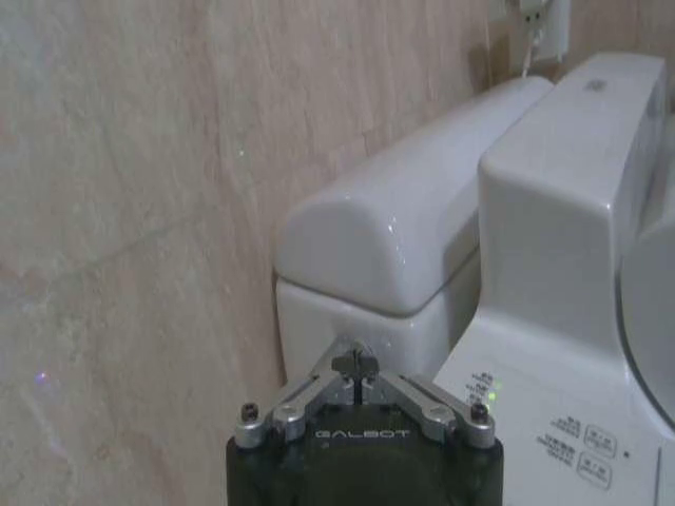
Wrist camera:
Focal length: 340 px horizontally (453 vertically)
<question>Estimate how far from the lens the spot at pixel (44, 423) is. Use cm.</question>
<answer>Roughly 21.9 cm</answer>
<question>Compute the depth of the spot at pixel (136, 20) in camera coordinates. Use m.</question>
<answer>Roughly 0.250 m</answer>
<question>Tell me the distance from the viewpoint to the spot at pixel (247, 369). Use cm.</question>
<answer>Roughly 32.3 cm</answer>
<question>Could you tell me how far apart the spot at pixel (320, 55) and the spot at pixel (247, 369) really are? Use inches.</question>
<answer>Roughly 10.3 in</answer>
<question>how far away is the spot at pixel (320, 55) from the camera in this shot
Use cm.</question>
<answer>Roughly 37.8 cm</answer>
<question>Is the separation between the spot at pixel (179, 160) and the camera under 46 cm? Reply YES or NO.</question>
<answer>YES</answer>
